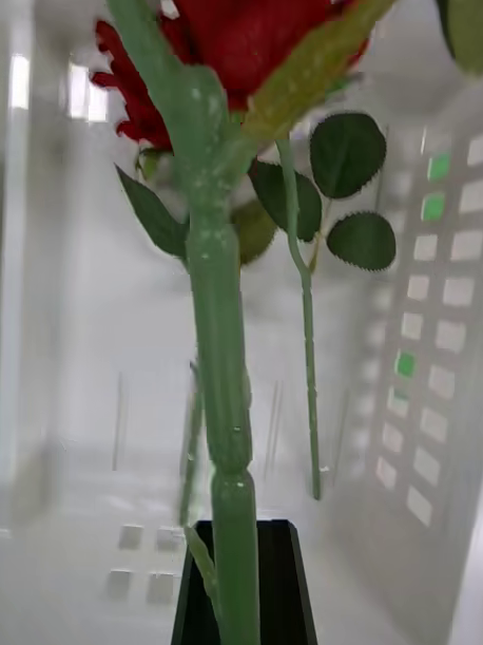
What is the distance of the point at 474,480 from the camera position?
0.660 feet

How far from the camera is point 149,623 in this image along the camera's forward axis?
21.7cm

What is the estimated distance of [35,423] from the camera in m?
0.267

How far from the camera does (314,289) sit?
0.277 meters

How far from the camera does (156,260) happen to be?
26.9 centimetres

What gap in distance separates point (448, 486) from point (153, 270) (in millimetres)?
211

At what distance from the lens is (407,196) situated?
273 mm

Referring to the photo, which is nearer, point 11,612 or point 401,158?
point 11,612

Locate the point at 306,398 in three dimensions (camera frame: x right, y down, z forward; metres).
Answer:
(0.045, 0.052, 0.286)

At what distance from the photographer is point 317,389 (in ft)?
0.939

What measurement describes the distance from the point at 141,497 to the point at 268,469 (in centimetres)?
9.1

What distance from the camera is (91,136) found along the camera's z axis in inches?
10.16

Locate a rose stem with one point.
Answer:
(223, 389)

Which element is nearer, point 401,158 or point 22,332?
point 22,332

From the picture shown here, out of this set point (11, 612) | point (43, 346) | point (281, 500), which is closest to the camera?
point (11, 612)

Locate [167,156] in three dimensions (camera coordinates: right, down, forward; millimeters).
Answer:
(-44, -98, 245)

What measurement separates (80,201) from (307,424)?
0.695 feet

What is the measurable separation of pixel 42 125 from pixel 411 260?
9.45 inches
